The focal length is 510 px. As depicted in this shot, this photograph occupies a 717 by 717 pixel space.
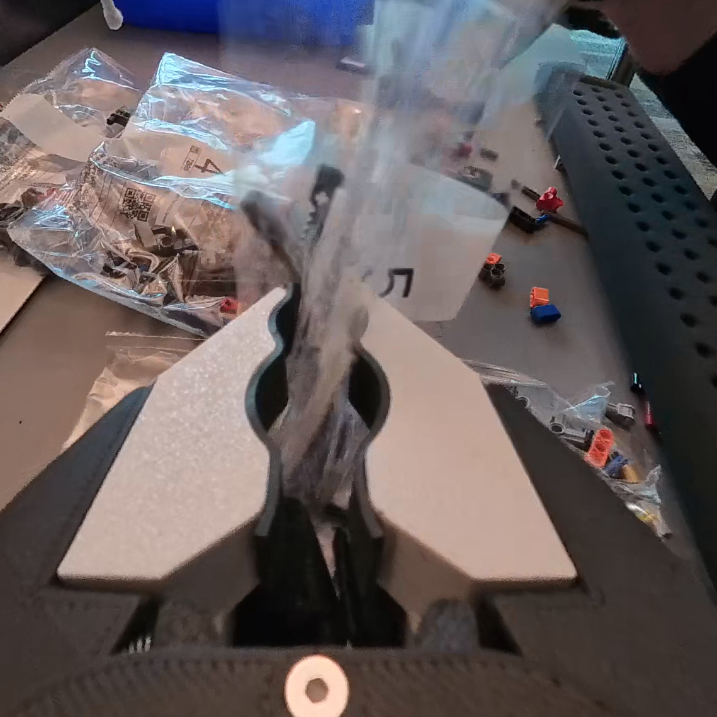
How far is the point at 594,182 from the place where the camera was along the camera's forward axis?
0.378 metres

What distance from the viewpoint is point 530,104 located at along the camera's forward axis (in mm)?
498

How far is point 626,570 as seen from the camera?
0.222 ft

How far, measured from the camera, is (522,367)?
0.912ft

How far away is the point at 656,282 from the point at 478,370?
123 mm

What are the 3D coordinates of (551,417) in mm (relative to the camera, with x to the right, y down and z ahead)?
(91, 27, 251)

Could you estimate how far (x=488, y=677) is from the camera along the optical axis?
53 mm

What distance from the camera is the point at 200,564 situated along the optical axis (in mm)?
65

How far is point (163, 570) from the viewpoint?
0.063m

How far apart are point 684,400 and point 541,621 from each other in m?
0.231

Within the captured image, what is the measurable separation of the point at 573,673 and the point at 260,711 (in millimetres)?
33

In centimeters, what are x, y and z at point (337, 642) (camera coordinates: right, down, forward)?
(-0.8, 9.6, 17.6)

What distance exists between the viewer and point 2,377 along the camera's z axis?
0.228 meters

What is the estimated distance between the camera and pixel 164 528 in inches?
2.68

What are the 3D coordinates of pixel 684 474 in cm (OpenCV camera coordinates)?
(14.1, 5.0, 23.5)
